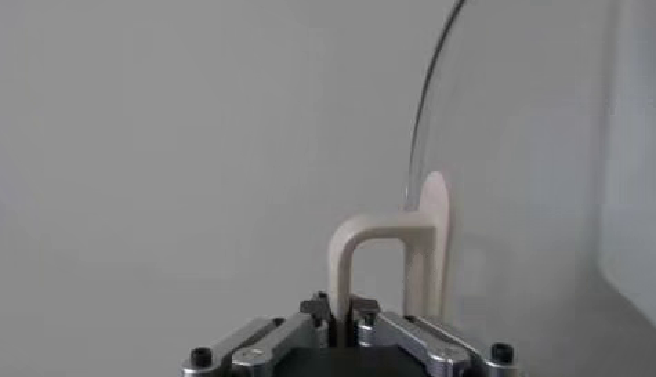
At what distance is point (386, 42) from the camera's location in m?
0.56

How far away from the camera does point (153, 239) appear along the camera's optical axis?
0.66 m

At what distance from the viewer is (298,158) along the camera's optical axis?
1.989ft

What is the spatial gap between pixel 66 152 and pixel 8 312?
305mm

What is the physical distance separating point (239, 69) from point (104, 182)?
257mm

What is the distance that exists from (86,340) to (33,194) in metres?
0.25

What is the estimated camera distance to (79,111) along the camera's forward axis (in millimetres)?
606

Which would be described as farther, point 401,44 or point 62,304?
point 62,304

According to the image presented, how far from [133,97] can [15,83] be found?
167 millimetres

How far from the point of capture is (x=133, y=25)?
569 mm

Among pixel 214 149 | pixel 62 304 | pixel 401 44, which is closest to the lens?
pixel 401 44

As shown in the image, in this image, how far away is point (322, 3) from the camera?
0.55 m

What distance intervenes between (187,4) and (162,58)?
0.07 m

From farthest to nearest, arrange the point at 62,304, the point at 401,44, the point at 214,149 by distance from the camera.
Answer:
the point at 62,304
the point at 214,149
the point at 401,44

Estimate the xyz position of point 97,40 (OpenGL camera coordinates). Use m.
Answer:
(-0.299, 0.191, -0.578)

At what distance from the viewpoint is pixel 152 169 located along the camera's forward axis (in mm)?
624

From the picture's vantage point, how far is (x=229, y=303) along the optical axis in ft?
2.23

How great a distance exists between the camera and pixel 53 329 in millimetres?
712

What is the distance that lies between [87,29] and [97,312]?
0.42 meters

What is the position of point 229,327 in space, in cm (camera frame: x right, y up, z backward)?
(-15.2, -21.6, -69.3)

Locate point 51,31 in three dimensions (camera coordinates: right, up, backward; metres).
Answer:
(-0.360, 0.205, -0.579)

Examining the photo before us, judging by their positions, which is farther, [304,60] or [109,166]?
[109,166]
